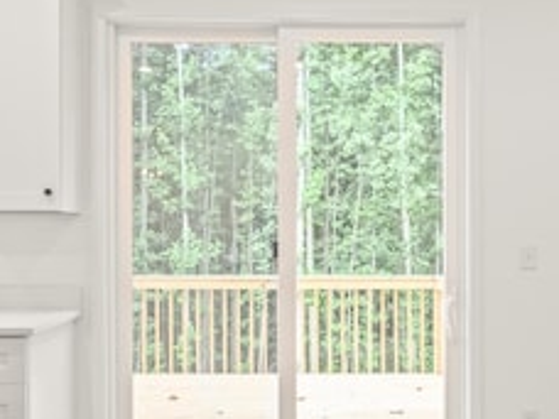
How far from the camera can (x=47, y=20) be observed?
11.3 ft

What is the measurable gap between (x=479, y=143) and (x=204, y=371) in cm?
173

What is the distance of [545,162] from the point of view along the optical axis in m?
3.83

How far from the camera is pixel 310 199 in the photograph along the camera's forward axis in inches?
155

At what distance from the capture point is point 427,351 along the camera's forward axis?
4144mm

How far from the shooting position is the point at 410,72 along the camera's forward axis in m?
3.96

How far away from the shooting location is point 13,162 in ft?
11.3

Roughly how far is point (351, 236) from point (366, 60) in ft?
2.75

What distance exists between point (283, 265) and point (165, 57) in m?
1.14

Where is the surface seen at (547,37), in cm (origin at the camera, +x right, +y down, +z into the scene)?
(124, -79, 385)

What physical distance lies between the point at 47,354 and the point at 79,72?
1291mm

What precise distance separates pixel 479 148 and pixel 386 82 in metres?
0.54

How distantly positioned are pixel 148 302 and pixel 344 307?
0.96m

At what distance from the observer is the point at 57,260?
12.4 feet

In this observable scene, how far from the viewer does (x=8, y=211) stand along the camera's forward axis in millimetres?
3626

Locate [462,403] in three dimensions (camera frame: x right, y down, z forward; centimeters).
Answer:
(87, 92, 389)

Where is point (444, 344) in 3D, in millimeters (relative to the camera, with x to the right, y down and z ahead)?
(792, 647, 3923)

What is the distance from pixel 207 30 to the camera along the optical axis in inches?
156
